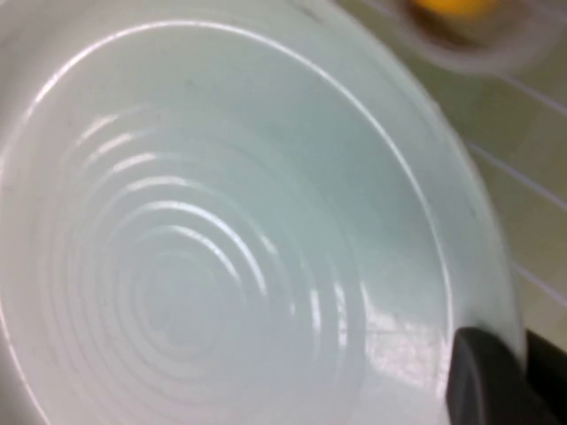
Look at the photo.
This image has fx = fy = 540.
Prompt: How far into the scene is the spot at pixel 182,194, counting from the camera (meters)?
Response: 0.164

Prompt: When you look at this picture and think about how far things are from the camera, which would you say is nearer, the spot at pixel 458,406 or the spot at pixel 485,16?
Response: spot at pixel 458,406

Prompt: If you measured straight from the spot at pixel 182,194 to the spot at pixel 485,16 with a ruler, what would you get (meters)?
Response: 0.215

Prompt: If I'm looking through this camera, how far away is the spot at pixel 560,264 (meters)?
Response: 0.290

